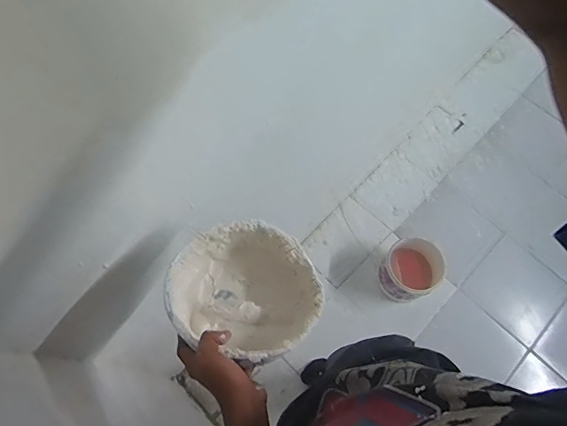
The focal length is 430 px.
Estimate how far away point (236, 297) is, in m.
0.516
